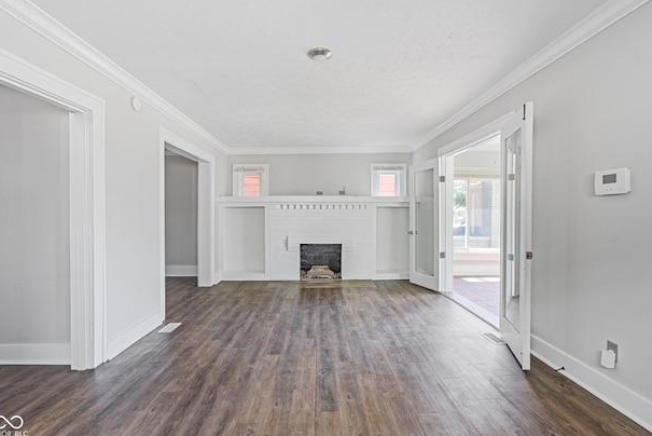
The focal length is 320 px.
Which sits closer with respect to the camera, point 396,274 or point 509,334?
point 509,334

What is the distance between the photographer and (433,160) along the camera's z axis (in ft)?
15.8

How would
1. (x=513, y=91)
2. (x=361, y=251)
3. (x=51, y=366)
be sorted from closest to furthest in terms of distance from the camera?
(x=51, y=366) → (x=513, y=91) → (x=361, y=251)

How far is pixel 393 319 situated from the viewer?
3623 mm

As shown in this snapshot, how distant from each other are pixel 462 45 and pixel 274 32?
54.6 inches

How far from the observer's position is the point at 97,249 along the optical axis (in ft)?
8.12

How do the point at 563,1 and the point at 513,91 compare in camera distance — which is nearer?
the point at 563,1

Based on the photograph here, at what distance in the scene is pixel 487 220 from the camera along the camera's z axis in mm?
6482

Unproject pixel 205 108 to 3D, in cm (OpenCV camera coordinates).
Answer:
(-143, -130, 372)

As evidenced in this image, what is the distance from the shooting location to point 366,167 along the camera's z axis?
6.00 meters

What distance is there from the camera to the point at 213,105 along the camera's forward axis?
11.8ft

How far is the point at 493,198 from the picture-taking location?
6.45 m

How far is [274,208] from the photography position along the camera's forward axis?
18.8 feet

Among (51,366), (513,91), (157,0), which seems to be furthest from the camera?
(513,91)

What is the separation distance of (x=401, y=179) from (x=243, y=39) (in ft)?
14.2

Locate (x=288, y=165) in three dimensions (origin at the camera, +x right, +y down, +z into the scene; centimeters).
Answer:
(-72, -100, 601)

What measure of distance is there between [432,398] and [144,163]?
3244 mm

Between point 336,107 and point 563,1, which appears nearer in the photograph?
point 563,1

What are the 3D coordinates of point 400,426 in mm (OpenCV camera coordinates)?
(421, 1180, 1803)

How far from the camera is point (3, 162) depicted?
251 cm

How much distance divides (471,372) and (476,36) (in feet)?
8.06

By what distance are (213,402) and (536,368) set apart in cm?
240

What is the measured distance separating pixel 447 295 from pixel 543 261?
7.26 feet
